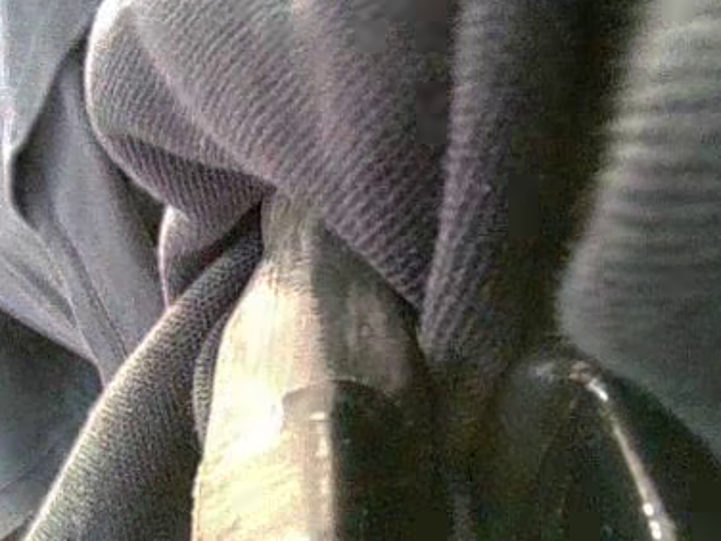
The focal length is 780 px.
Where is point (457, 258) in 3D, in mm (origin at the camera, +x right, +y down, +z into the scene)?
(7, -1, 59)

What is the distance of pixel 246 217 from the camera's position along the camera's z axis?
9.7 cm

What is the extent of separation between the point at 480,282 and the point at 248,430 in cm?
2.1

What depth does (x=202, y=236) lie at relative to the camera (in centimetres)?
9.9

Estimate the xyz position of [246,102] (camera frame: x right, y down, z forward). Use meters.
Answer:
(-0.010, -0.014, 0.065)

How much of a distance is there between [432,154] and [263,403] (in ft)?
0.074

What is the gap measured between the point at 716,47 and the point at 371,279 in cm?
3.8

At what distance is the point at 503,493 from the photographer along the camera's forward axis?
0.067 m

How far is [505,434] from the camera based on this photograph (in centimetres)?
6.5

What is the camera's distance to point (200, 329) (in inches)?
3.49

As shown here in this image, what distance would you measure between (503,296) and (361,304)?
1.1 centimetres

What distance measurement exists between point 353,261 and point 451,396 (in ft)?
0.045

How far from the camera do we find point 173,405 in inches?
3.37

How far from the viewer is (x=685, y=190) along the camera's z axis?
2.73 inches

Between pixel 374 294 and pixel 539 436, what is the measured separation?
1.7cm

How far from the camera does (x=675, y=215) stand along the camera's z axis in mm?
69

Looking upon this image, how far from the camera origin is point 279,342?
61 mm

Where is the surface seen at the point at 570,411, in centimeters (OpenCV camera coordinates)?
(1.6, 1.1, 6.1)
